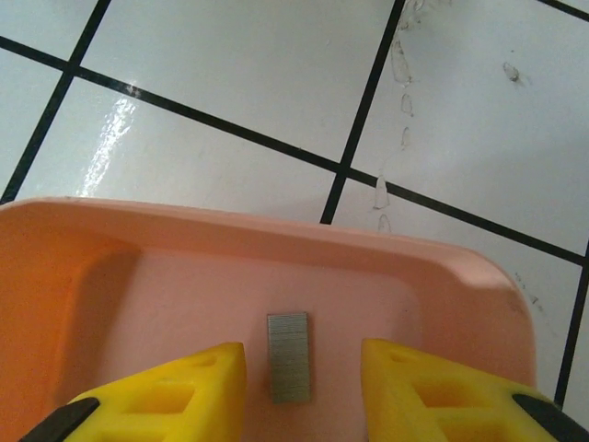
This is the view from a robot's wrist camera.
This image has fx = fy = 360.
(1) Which side of the fingers is the staples @ (290, 355) on, and how far over? In centimetres, please.
Solution: left 0.3
(2) How far is it, along the gripper's heading, from the fingertips to the staples @ (290, 355)? In centimetres, please.
Solution: 1.6
(3) how far up or down should you move the gripper, in its own frame, to line up on the pink tray @ (231, 241)? In centimetres, please.
Solution: up 2.4
(4) Which side would I find the pink tray @ (231, 241) on relative to my fingers, left or right?
Solution: left
(5) Distance the end effector must still advance to draw even with the pink tray @ (231, 241)? In centimetres, please.
Solution: 1.8
